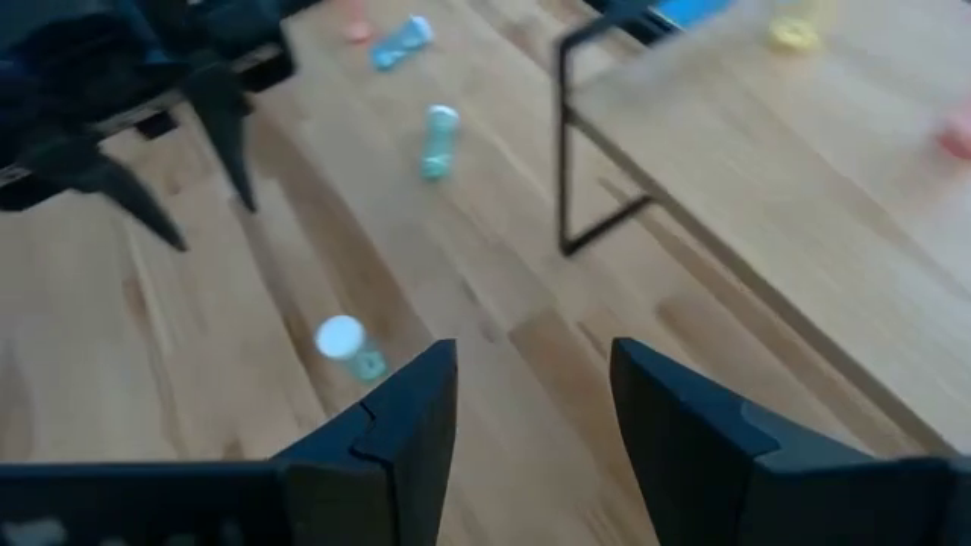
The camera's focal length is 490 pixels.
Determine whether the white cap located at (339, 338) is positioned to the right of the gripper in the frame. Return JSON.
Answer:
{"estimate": false}
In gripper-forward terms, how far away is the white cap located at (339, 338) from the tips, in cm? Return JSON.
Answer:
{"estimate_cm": 16.1}
